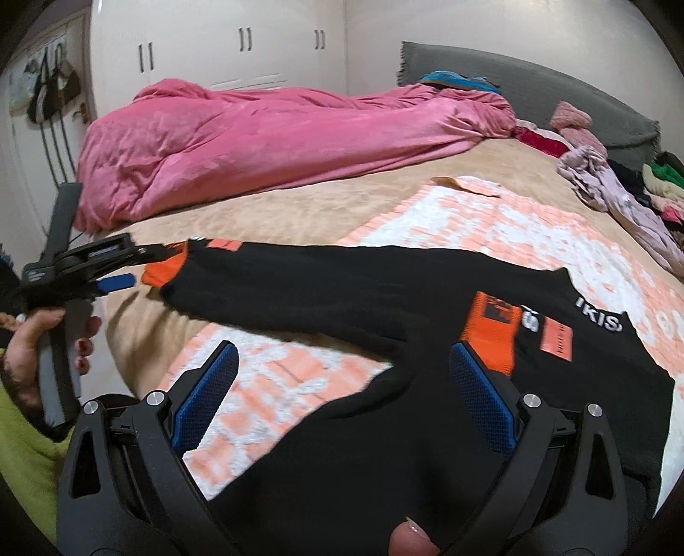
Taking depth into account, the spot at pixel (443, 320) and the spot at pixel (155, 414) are 22.0 centimeters apart.
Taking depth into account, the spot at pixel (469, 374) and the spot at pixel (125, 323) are 35.1 centimeters apart.
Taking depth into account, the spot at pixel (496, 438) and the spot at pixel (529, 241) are 40.2 centimeters apart.
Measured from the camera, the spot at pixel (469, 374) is 9.1 centimeters away.
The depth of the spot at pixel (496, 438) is 6.1 centimeters.
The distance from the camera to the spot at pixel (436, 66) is 148.6 centimeters.
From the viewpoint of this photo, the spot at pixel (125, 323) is 23.9 centimeters away.
